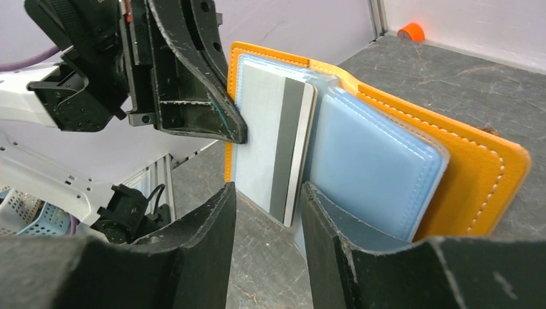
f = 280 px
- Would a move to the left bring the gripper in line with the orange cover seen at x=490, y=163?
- no
